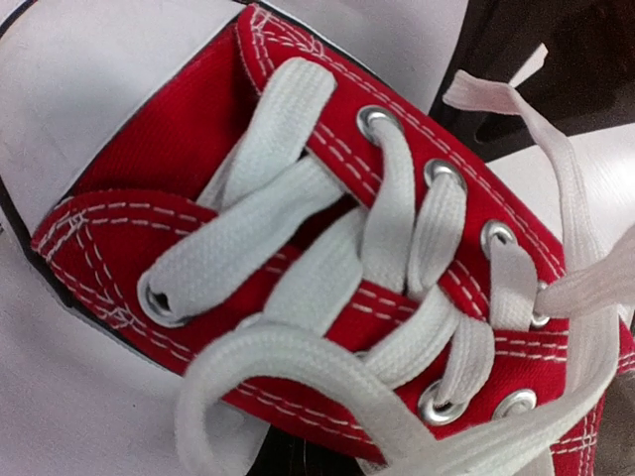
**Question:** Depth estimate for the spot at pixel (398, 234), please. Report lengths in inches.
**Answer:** 2.0

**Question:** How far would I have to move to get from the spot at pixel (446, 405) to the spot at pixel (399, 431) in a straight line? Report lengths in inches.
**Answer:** 0.5

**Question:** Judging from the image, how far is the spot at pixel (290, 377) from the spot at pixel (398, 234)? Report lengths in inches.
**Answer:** 1.1

